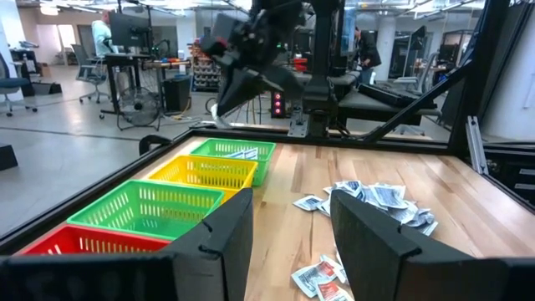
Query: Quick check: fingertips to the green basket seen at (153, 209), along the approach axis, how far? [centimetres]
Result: 25.1 centimetres.
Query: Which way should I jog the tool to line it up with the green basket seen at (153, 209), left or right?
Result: Left.
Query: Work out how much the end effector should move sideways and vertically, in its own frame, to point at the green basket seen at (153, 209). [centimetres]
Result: Left: 18.5 centimetres, down: 16.1 centimetres.
